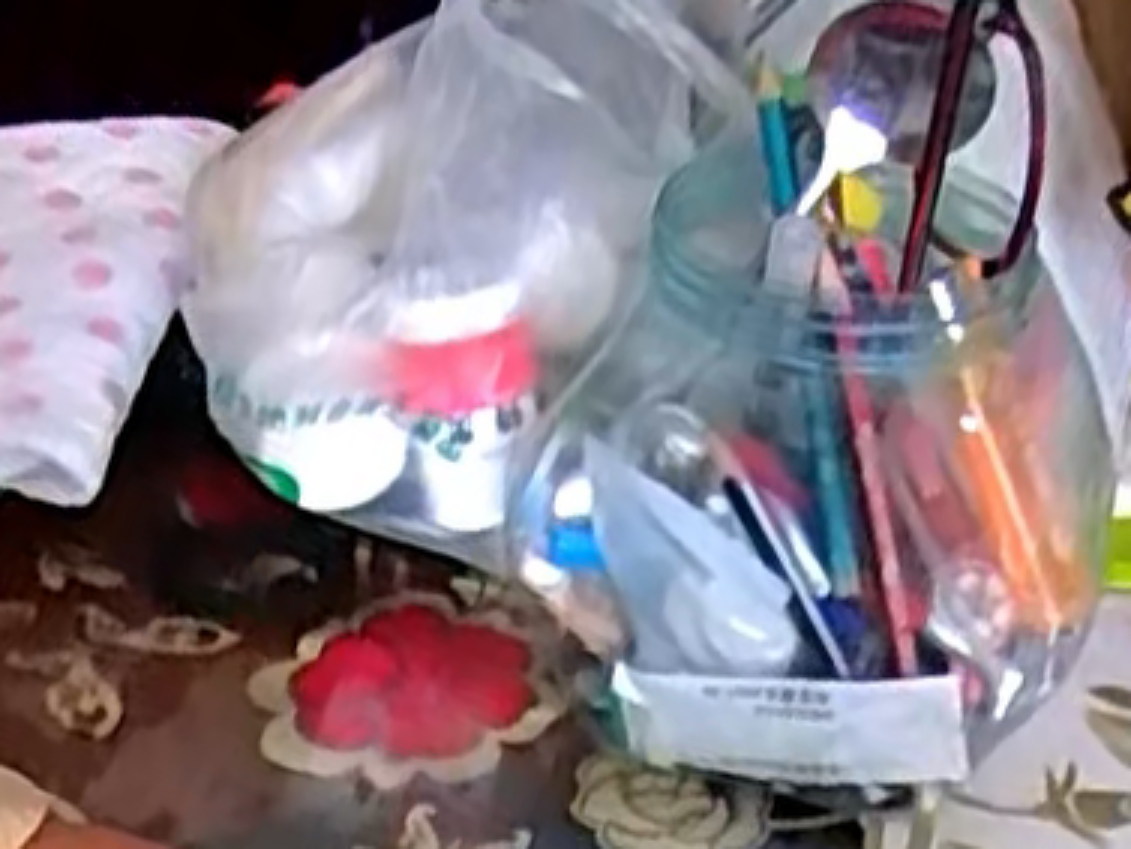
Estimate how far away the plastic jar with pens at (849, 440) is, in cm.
44.4
